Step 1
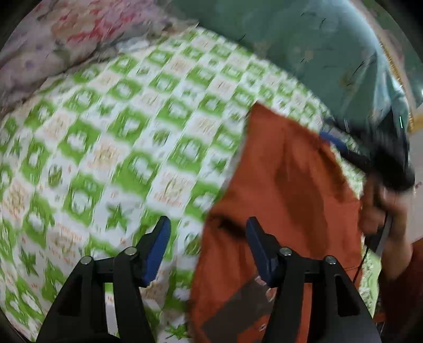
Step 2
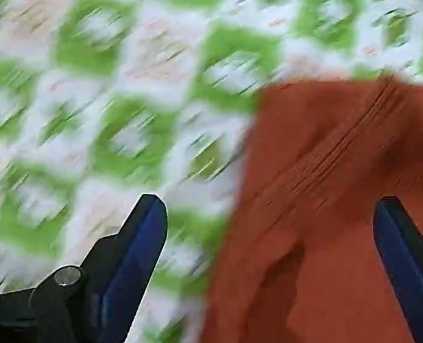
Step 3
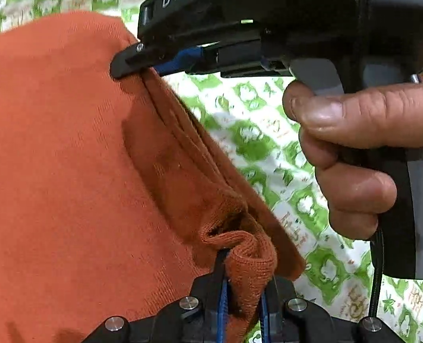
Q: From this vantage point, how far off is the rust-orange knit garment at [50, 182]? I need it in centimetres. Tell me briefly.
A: Its depth is about 13.1 centimeters.
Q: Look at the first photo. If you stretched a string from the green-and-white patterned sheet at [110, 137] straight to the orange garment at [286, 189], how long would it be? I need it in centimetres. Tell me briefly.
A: ~23.2 centimeters
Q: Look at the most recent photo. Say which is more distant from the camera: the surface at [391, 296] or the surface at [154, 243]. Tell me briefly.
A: That would be the surface at [391, 296].
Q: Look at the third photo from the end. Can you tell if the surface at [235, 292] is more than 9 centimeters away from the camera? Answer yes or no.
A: yes
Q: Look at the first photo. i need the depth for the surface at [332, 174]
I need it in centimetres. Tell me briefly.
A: Looks like 29.1 centimeters.
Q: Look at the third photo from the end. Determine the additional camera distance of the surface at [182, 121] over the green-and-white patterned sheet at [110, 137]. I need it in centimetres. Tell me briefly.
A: Looks like 4.6 centimeters.
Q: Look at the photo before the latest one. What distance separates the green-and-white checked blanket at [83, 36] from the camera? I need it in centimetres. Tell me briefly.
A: The depth is 17.7 centimeters.
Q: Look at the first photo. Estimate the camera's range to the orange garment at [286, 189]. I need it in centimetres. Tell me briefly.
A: It's roughly 21.6 centimeters from the lens.
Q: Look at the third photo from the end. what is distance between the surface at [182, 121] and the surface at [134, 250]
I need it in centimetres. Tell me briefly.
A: It comes to 15.8 centimeters.
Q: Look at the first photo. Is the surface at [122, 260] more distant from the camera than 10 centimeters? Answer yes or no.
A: no
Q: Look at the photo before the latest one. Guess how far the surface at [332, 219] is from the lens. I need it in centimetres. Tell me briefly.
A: 16.7 centimeters from the camera.
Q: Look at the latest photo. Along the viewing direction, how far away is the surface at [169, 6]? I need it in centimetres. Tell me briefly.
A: I'd say 8.4 centimeters.
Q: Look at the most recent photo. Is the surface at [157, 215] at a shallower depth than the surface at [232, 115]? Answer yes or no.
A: yes
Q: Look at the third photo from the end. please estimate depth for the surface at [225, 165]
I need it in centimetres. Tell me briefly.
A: About 19.6 centimeters from the camera.
